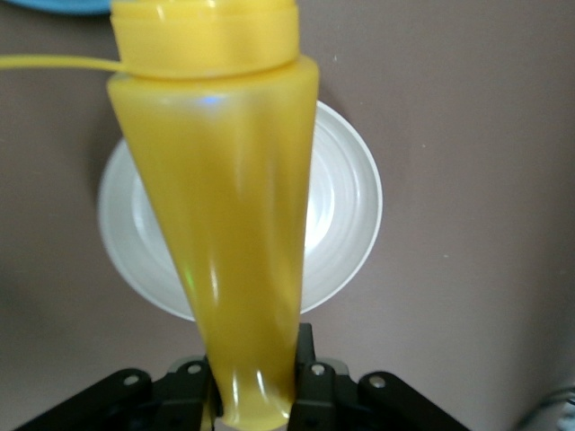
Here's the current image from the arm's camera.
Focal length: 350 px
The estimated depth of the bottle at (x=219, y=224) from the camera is 75 mm.
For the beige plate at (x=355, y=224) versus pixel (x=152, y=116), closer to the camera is pixel (x=152, y=116).
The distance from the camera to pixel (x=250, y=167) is 73 mm.
